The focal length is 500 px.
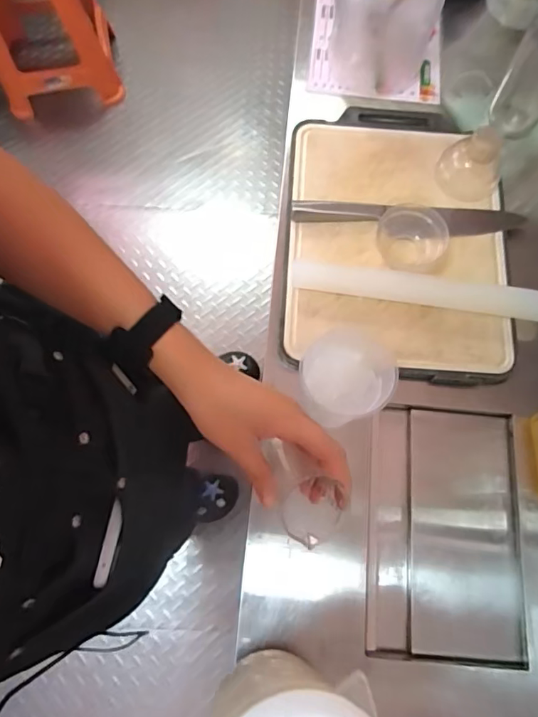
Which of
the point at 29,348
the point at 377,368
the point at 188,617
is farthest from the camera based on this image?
the point at 188,617

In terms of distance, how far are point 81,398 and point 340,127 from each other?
0.54 m

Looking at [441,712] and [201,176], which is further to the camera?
[201,176]

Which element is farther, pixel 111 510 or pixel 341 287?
pixel 341 287

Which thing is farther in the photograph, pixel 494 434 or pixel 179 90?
pixel 179 90

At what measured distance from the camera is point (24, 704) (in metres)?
1.23

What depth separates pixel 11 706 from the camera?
4.033 ft

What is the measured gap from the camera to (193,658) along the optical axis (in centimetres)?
124.5

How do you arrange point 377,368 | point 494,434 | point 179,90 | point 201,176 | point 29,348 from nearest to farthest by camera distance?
point 29,348
point 377,368
point 494,434
point 201,176
point 179,90

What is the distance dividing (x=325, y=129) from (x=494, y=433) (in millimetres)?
536

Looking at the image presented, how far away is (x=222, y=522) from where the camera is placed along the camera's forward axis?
4.362ft

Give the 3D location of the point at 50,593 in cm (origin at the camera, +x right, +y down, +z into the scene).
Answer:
(-16.4, 17.7, 40.0)

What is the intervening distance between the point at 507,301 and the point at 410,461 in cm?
37.8

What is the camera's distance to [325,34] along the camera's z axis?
2.568 feet

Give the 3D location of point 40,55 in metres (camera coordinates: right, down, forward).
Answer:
(-0.778, -1.056, 1.701)

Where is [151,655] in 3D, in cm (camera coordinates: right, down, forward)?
(-27.4, 70.9, 125.6)

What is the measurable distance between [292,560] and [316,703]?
0.99 m

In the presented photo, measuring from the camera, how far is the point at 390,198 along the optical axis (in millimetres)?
682

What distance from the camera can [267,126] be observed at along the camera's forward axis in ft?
5.43

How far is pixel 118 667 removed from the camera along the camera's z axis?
1.25 meters

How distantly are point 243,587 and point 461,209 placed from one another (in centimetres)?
102.5

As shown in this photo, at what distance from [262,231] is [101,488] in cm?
125.4

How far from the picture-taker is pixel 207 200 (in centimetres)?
157.4
